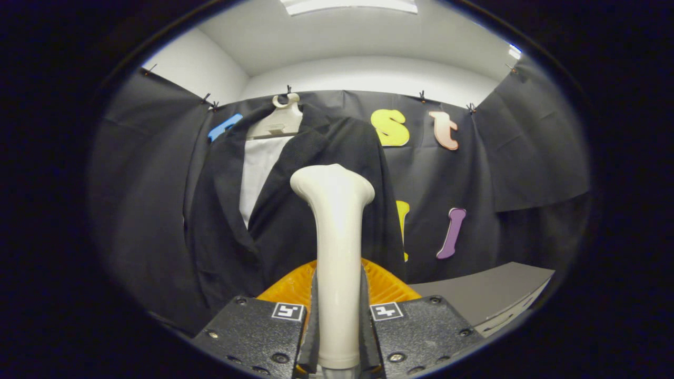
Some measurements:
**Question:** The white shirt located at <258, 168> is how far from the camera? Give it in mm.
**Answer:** 285 millimetres

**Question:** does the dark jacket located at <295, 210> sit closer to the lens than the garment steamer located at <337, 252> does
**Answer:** no

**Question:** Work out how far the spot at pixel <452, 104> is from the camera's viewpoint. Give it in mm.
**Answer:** 857 millimetres

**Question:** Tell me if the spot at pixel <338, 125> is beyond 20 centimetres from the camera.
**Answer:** yes

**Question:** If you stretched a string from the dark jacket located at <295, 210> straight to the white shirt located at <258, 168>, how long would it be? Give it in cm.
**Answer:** 12.1 centimetres

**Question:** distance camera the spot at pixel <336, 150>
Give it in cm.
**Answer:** 29.0 centimetres

